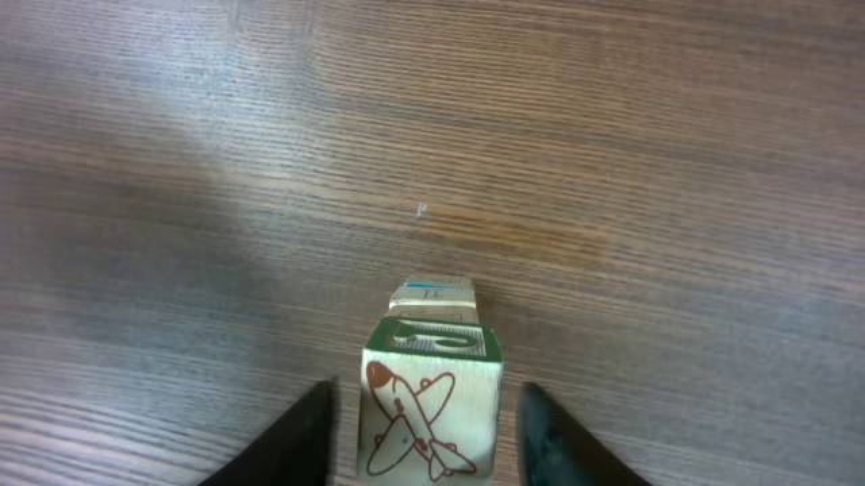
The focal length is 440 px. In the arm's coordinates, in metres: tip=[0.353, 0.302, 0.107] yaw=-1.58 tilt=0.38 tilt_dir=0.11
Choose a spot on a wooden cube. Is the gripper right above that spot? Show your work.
Wooden cube: at (434, 366)
Where the gripper would land: (427, 402)
Error right in the image ≈ 0.002 m
Error up in the image ≈ 0.009 m
Image right, in the arm's axes = (cos(yaw), sin(yaw)) = (cos(-1.58), sin(-1.58)) = (-0.009, -1.000)
Image up, in the arm's axes = (-sin(yaw), cos(yaw)) = (1.000, -0.009)
Move = error right · image right + error up · image up = 0.002 · (-0.009, -1.000) + 0.009 · (1.000, -0.009) = (0.009, -0.002) m
Target = tip + move = (0.353, 0.302) + (0.009, -0.002) = (0.362, 0.300) m
Distance to move = √(0.009² + (-0.002)²) = 0.009 m
Lined up (within 0.02 m)? 0.009 < 0.02, so yes
